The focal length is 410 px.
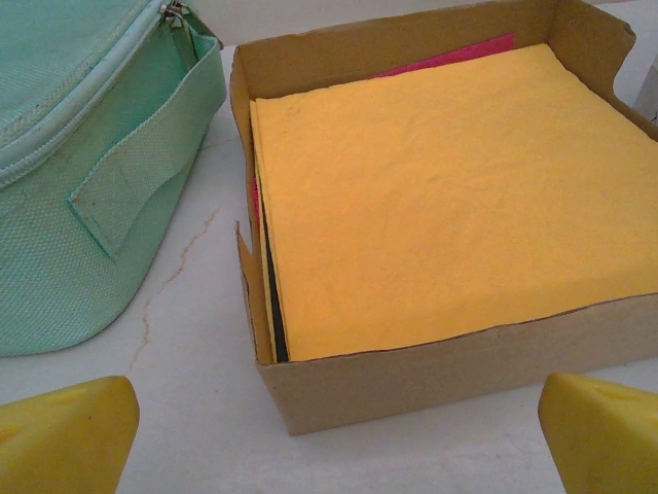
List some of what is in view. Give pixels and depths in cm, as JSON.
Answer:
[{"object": "mint zip bag", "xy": [71, 176], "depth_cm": 14.9}, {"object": "napkin box", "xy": [432, 365], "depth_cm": 11.5}]

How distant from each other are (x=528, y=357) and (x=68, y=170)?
6.73 inches

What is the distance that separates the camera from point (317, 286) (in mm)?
168

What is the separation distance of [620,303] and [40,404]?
0.453 ft

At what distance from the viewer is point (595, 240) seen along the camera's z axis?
0.168m

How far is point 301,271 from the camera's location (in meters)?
0.174

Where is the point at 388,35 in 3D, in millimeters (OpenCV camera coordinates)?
(36, -130, 249)

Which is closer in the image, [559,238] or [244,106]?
[559,238]

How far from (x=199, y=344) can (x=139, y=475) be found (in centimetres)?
5.2

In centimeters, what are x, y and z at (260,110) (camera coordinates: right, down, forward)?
(-4.3, -8.5, 25.3)

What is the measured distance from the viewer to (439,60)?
0.264 m

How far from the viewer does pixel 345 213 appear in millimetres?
193

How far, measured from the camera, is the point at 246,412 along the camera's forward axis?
0.155 meters

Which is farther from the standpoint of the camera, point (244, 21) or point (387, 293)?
point (244, 21)

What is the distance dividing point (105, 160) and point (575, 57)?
0.890 ft

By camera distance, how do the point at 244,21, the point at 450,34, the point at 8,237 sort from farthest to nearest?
the point at 244,21 > the point at 450,34 > the point at 8,237

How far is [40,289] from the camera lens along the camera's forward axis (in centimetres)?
15.3

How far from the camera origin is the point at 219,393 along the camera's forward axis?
160 millimetres
